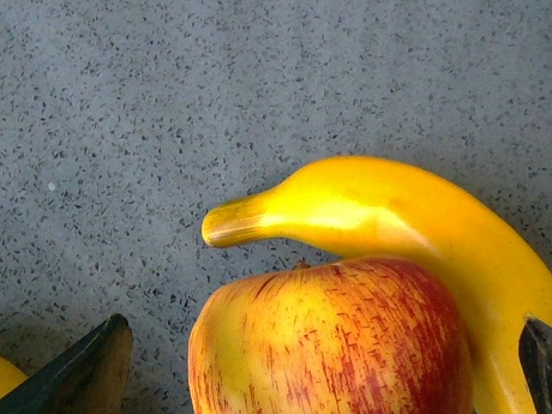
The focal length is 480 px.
**In three-dimensional space, how far apart are pixel (x=111, y=167) and pixel (x=36, y=59)?
a. 16.3 cm
b. 8.0 cm
c. 2.0 cm
d. 4.0 cm**
b

**Could you estimate how far pixel (x=168, y=43) is from the camera?
a. 38.1 cm
b. 24.3 cm**
b

**Now determine: pixel (x=261, y=31) or pixel (x=111, y=167), which is farther from the camera?
a. pixel (x=261, y=31)
b. pixel (x=111, y=167)**
a

